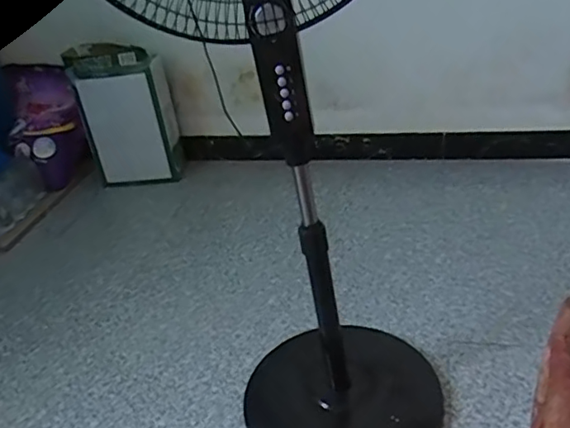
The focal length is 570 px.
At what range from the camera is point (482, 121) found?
5.449 ft

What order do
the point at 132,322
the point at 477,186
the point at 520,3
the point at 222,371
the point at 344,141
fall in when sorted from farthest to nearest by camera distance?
1. the point at 344,141
2. the point at 477,186
3. the point at 520,3
4. the point at 132,322
5. the point at 222,371

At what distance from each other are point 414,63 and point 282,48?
0.955 metres

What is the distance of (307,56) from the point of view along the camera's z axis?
1584 millimetres

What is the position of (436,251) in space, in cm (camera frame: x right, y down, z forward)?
(37.0, 9.2, 138.9)

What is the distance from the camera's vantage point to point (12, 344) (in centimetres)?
128.4

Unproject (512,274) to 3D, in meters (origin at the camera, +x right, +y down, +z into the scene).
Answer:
(0.516, 0.138, 1.290)

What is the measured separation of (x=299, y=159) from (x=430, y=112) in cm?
97.6

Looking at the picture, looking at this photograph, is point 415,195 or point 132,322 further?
point 415,195

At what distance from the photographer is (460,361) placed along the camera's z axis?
110.1 cm

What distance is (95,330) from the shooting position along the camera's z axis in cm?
128.8

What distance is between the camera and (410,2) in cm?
147.9

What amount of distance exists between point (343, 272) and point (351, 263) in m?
0.041

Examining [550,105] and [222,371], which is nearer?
[222,371]

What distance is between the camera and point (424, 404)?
46.57 inches

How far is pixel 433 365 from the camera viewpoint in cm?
110.4

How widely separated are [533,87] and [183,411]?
4.076 ft

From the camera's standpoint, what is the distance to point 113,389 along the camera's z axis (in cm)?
114.7

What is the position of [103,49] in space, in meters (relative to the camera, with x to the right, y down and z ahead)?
(-0.554, -0.503, 1.737)

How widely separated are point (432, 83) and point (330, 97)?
29.1 centimetres

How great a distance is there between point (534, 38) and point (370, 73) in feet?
1.419

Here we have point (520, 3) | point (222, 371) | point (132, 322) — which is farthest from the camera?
point (520, 3)
